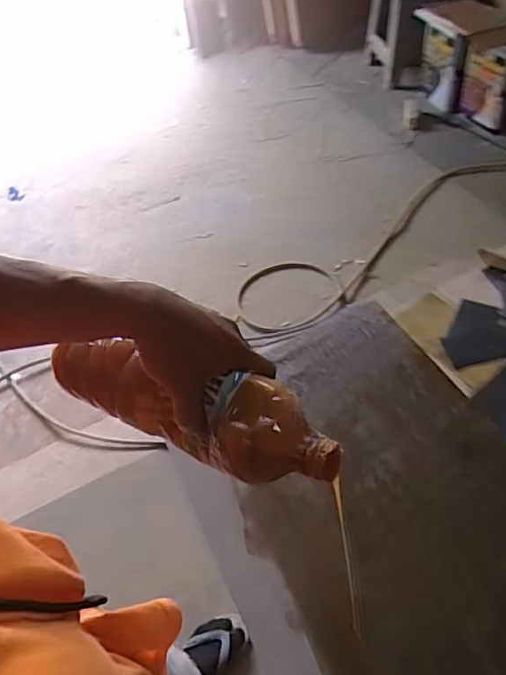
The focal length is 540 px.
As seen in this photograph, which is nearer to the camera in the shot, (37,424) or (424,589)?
(424,589)

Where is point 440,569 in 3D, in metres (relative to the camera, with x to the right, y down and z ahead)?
(0.252, 0.311, 0.730)

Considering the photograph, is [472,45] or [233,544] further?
[472,45]

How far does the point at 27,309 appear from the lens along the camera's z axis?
0.39 metres

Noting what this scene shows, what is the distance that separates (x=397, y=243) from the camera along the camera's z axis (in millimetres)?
2018

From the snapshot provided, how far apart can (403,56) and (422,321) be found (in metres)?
2.05

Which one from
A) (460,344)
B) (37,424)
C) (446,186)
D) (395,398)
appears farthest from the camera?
(446,186)

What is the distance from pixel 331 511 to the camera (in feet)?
2.54

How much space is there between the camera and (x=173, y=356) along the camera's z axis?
431 millimetres

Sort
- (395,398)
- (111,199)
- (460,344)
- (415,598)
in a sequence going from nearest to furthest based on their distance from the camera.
(415,598)
(395,398)
(460,344)
(111,199)

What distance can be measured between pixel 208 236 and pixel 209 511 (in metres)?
1.16

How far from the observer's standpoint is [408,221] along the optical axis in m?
2.09

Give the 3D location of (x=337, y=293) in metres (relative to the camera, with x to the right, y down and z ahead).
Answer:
(0.306, -0.159, 1.944)

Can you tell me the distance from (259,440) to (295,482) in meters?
0.41

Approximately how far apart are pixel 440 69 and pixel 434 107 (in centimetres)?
15.7

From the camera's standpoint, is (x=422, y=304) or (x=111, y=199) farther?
(x=111, y=199)

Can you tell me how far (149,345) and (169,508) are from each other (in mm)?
1051

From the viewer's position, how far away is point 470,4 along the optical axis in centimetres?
218.2

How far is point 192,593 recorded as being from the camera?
1.26 meters

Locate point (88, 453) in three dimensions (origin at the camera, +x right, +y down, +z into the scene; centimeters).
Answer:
(-47.2, 33.2, 155.1)

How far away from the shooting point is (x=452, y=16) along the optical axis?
221.4 centimetres

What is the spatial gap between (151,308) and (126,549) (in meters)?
1.11

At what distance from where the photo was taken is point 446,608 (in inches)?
28.13
